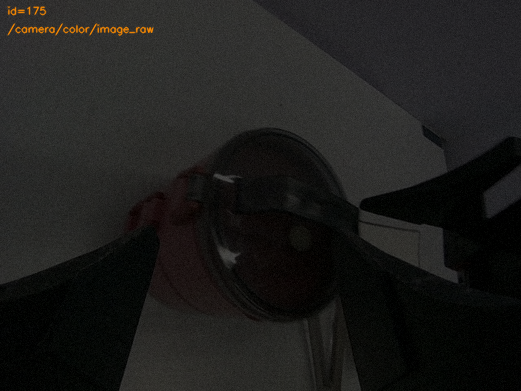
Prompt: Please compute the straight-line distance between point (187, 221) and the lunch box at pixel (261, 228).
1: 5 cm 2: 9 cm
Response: 1: 5 cm

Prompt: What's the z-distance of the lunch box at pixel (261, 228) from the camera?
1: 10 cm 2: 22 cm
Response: 2: 22 cm

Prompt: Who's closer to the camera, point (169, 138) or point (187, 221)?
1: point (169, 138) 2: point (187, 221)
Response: 2: point (187, 221)

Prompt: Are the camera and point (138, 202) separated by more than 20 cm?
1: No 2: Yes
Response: 2: Yes

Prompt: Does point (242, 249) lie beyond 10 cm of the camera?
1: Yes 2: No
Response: 1: Yes

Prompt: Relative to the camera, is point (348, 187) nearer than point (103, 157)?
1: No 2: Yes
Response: 1: No

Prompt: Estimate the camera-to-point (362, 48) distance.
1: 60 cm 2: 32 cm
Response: 1: 60 cm

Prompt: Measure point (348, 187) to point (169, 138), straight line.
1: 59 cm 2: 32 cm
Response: 2: 32 cm

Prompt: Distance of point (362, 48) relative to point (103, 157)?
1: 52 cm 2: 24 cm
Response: 1: 52 cm

